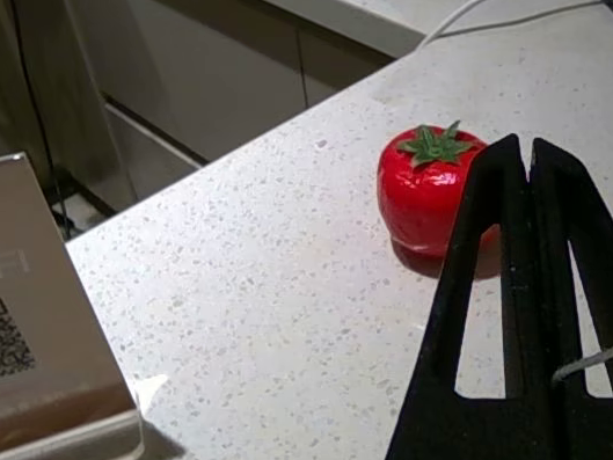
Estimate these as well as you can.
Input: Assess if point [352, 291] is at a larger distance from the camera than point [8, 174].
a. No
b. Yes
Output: b.
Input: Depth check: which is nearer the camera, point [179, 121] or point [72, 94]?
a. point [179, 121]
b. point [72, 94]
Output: a.
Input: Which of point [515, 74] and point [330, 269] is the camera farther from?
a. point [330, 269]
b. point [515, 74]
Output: b.
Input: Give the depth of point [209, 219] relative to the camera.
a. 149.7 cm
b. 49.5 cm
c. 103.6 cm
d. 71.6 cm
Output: b.
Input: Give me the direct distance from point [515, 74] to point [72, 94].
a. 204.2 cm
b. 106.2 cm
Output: b.
